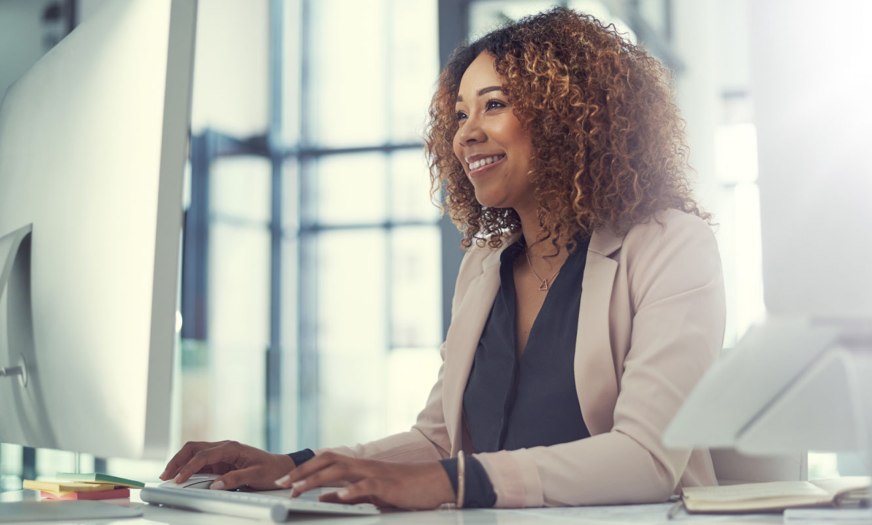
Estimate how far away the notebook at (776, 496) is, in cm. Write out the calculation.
Endpoints: (682, 502), (868, 489)
Actual size ≈ 19.2 cm
Size in pixels = √((868 − 682)² + (502 − 489)²) = 186 px
Focal length ≈ 770 px
Depth = focal length × actual size ÷ size in pixels = 770 × 19.2 ÷ 186 = 79.5 cm
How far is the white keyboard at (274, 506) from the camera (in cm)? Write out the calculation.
Endpoints: (140, 490), (377, 514)
Actual size ≈ 25.4 cm
Size in pixels = √((377 − 140)² + (514 − 490)²) = 238 px
Depth = focal length × actual size ÷ size in pixels = 770 × 25.4 ÷ 238 = 82.2 cm
